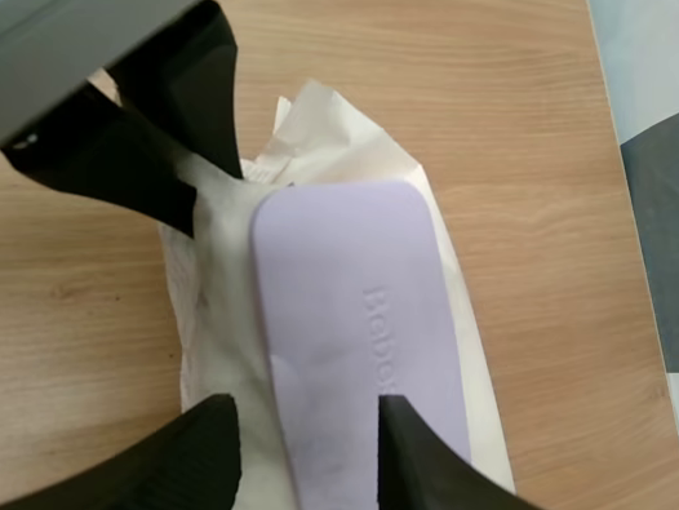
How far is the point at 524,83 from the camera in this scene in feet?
1.022

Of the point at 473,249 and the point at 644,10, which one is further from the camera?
the point at 644,10

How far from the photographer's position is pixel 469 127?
0.290 m

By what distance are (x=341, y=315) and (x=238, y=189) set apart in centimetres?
4.8

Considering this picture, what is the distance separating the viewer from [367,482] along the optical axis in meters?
0.150

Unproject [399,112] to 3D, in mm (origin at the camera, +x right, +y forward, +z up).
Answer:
(33, 275, 77)

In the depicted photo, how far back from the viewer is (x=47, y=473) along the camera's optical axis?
7.43 inches

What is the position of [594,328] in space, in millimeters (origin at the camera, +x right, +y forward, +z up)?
(154, 292, -44)

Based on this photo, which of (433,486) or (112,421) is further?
(112,421)

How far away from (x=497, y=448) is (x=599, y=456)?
144mm

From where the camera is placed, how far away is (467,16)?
1.006ft

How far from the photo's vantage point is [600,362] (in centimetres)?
28.8

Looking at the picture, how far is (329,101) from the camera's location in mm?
191

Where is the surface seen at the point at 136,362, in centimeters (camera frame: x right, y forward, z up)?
(-8.3, 20.7, -4.4)

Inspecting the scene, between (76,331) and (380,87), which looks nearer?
(76,331)

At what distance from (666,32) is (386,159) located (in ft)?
0.789

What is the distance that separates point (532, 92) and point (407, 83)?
9.0 cm

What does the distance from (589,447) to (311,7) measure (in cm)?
28.8

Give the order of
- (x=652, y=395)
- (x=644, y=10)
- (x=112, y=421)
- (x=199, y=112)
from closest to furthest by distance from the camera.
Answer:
(x=199, y=112), (x=112, y=421), (x=652, y=395), (x=644, y=10)

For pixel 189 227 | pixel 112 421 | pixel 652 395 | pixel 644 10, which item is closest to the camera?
pixel 189 227

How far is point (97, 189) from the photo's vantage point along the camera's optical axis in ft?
0.393

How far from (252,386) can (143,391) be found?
0.084 metres

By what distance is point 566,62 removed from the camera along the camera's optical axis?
12.91 inches
